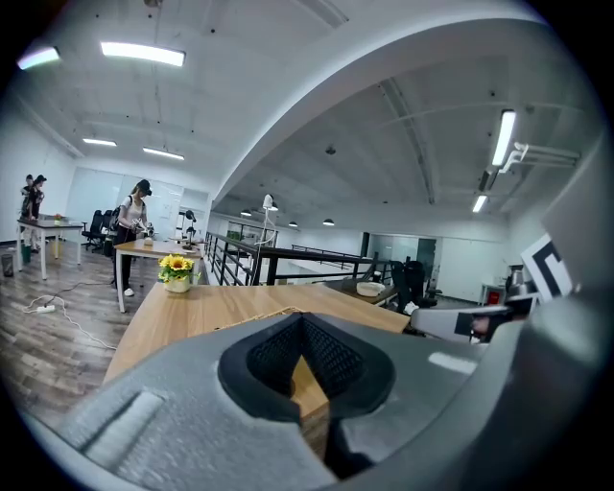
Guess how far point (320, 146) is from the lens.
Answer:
The range from the camera to point (320, 146) is 125.5 inches.
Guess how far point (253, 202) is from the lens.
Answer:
The range from the camera to point (253, 202) is 250.4 inches.
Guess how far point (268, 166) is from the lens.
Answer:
The range from the camera to point (268, 166) is 172.1 inches.
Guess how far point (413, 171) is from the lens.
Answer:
The range from the camera to point (413, 171) is 122.2 inches.
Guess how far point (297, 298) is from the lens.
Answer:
The range from the camera to point (297, 298) is 33.4 inches.
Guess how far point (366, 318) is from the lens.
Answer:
The range from the camera to point (366, 318) is 26.4 inches.
